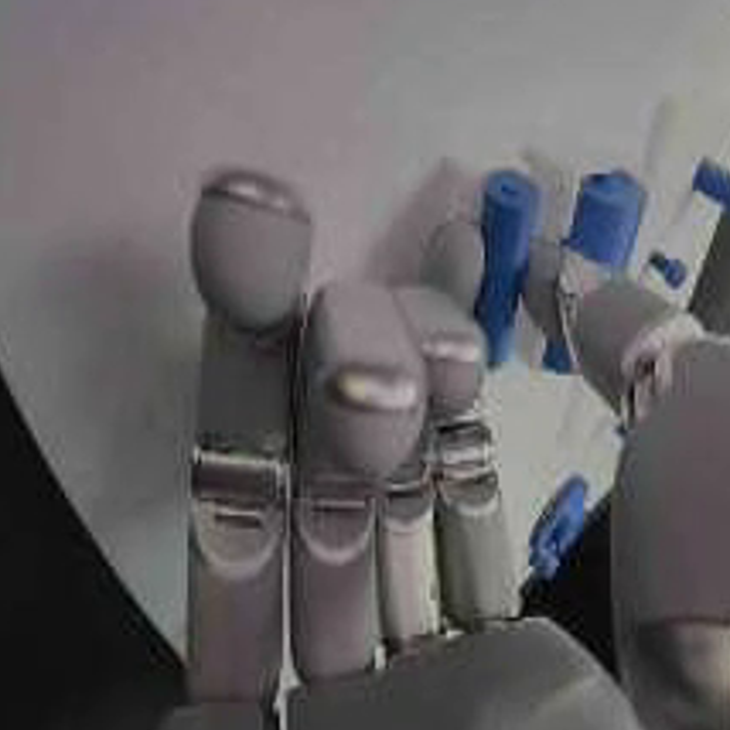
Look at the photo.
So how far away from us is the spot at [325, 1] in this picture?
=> 8.5 centimetres
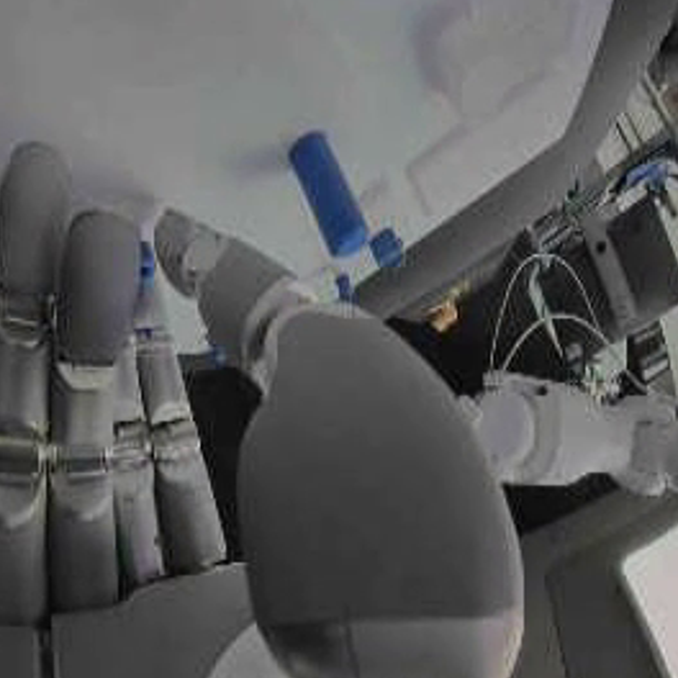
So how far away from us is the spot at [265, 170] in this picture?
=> 14.5 centimetres
